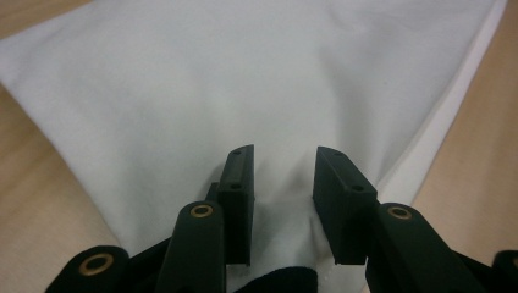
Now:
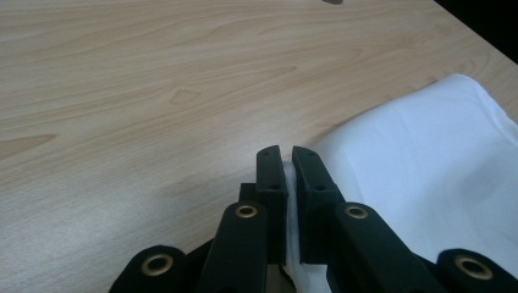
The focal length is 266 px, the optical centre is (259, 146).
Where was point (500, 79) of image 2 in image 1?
out of view
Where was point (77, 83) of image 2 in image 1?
out of view
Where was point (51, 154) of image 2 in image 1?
out of view
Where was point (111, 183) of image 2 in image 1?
out of view
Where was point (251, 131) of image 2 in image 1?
out of view
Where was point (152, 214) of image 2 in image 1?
out of view
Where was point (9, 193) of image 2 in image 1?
out of view
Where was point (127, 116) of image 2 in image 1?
out of view
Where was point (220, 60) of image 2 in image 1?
out of view
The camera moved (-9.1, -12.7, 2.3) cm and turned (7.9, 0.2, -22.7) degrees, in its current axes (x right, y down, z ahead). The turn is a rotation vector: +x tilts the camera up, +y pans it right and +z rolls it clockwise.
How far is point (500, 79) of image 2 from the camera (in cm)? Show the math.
In image 1: out of view, so can't triangulate
Depth by eye ~ 34.4 cm
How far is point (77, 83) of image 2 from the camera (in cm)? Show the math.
In image 1: out of view, so can't triangulate
Depth by eye ~ 15.6 cm
